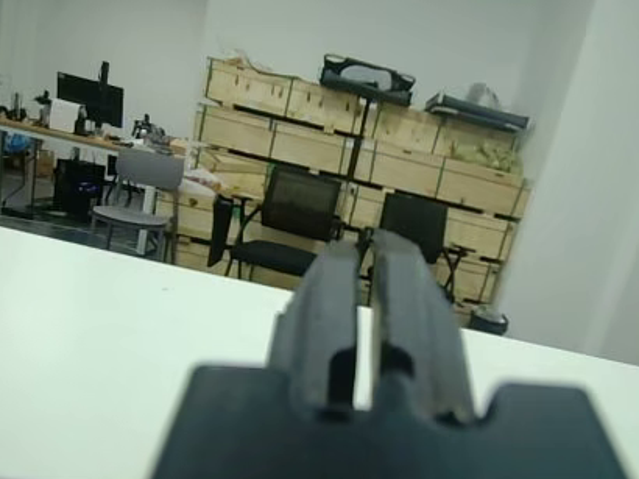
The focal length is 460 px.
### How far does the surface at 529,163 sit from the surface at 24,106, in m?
3.26 metres

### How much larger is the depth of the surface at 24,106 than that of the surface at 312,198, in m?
0.78 metres

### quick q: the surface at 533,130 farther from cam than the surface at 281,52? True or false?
false

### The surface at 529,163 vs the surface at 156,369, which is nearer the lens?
the surface at 156,369

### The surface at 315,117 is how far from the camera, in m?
2.80 metres

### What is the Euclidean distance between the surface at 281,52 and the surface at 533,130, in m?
1.58 metres

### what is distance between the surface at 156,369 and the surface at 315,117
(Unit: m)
2.58 metres

